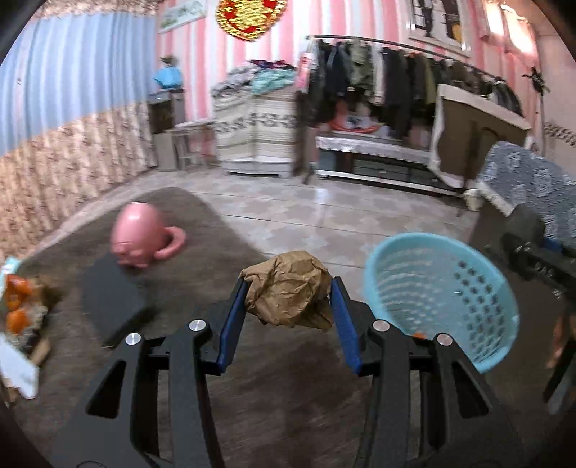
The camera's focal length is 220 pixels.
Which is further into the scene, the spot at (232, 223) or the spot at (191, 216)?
The spot at (232, 223), I'd say.
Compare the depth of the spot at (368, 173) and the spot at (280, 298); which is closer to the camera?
It's the spot at (280, 298).
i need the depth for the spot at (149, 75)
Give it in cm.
Approximately 190.5 centimeters.
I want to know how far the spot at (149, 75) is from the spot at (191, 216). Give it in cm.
Best guess: 294.8 centimeters.
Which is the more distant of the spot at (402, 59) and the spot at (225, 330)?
Farther: the spot at (402, 59)
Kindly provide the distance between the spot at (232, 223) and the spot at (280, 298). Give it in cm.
Roughly 127.6 centimeters in a straight line.
